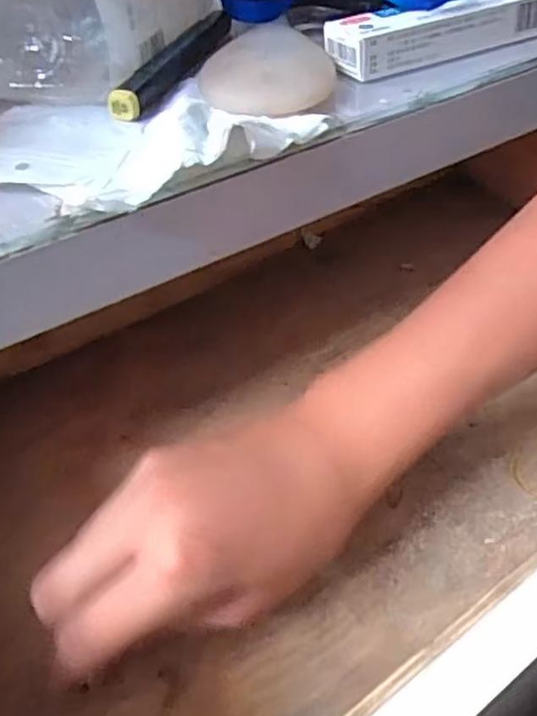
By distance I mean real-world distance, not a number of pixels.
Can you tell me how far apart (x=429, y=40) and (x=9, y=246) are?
226mm

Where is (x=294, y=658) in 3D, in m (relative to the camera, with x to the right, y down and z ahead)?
(0.011, 0.127, 0.298)

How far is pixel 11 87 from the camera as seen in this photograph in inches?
12.09

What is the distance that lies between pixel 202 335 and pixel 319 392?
160 millimetres

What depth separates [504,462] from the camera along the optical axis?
36.0 centimetres

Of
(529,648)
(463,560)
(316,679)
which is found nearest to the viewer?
(529,648)

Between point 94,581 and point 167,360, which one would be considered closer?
point 94,581

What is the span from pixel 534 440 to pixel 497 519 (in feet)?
0.188

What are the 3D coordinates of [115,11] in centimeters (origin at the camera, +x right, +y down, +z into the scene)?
(-6.8, -15.4, 28.0)

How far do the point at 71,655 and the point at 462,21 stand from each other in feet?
1.080

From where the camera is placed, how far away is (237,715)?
0.284 metres

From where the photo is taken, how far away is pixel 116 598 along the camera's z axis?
0.241 m

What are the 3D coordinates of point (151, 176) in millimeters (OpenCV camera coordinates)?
(-43, -67, 240)

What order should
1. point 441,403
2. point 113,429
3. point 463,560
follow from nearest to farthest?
1. point 441,403
2. point 463,560
3. point 113,429

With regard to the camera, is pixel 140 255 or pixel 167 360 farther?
pixel 167 360

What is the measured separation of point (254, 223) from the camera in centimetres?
29.0

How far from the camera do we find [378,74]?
0.314 meters

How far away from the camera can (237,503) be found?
9.84 inches

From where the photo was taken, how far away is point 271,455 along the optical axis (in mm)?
270

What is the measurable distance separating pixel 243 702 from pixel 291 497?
9.4cm

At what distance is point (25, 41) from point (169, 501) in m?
0.219

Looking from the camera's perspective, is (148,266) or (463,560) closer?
(148,266)

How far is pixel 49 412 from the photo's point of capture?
0.381m
